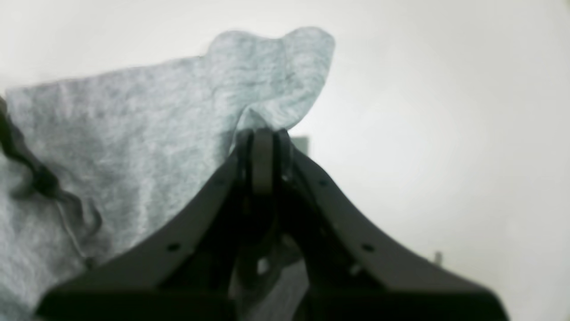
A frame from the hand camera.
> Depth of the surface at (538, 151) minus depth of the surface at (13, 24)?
3.0 cm
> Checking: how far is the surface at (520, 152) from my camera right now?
14.1 cm
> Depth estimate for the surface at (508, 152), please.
14.0 cm
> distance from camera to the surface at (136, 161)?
12.2 cm
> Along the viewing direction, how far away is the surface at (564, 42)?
13.5 cm
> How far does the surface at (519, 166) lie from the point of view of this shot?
14.2 cm
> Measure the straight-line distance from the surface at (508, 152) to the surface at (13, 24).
26.6 cm
